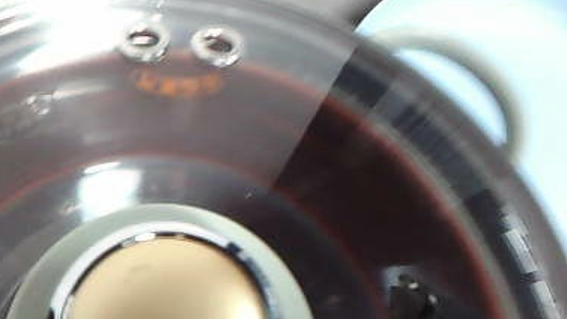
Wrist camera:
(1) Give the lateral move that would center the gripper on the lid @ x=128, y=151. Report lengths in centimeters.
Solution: Left 2.4cm
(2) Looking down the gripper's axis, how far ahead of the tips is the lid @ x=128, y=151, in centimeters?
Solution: 11.8cm
